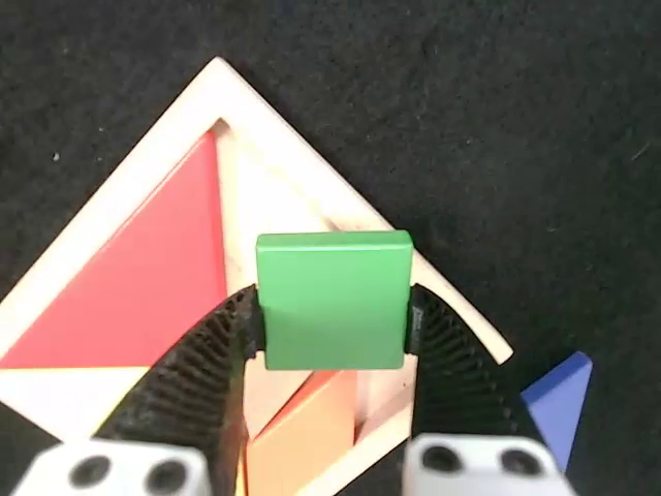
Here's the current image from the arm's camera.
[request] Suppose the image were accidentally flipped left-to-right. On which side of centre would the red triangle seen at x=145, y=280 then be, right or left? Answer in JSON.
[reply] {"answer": "right"}
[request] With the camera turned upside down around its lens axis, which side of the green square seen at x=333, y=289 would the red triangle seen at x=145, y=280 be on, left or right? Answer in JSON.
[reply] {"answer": "right"}
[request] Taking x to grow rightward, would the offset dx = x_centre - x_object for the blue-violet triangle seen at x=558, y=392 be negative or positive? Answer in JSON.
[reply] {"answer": "negative"}
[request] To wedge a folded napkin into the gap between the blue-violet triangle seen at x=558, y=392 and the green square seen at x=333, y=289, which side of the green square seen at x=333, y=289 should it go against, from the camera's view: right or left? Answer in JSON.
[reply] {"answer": "right"}
